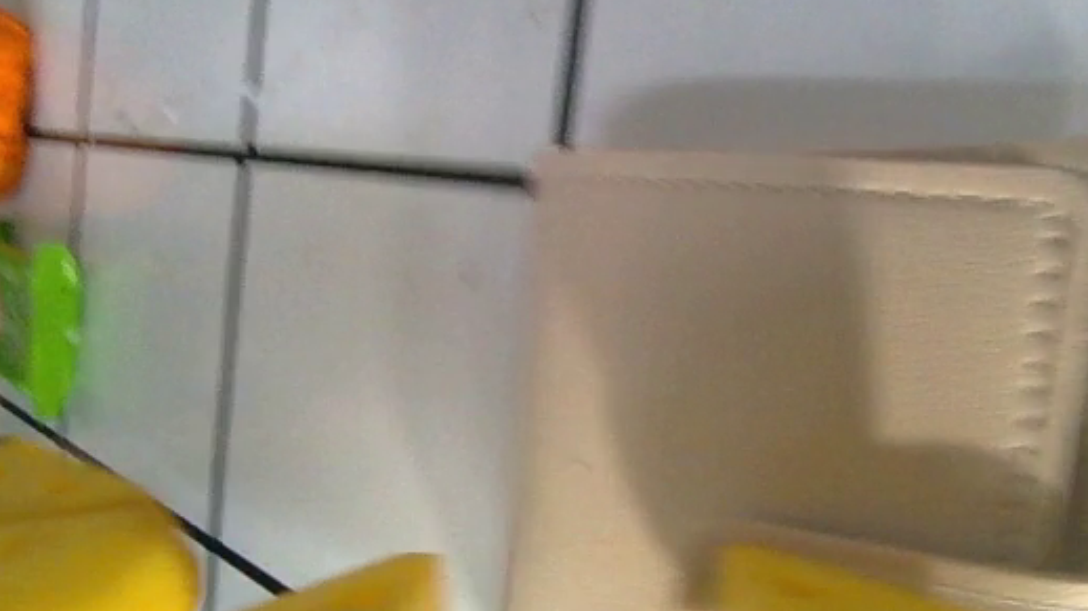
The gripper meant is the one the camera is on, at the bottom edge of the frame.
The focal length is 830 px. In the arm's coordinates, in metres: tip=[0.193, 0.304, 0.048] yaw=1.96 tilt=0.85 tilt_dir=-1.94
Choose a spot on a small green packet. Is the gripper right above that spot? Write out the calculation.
Small green packet: pixel (24, 297)
Spot straight below the gripper: (642, 572)
Offset right in the image ≈ -0.231 m
Offset up in the image ≈ 0.049 m
Image right, in the arm's axes = (cos(yaw), sin(yaw)) = (cos(1.96), sin(1.96)) = (-0.379, 0.925)
Image up, in the arm's axes = (-sin(yaw), cos(yaw)) = (-0.925, -0.379)
Move = offset right × image right + offset up × image up = -0.231 × (-0.379, 0.925) + 0.049 × (-0.925, -0.379) = (0.042, -0.232) m
Target = tip + move = (0.193, 0.304) + (0.042, -0.232) = (0.235, 0.072) m
Distance to move = √(0.042² + (-0.232)²) = 0.236 m
Lined up (within 0.02 m)? 0.236 ≥ 0.02, so no
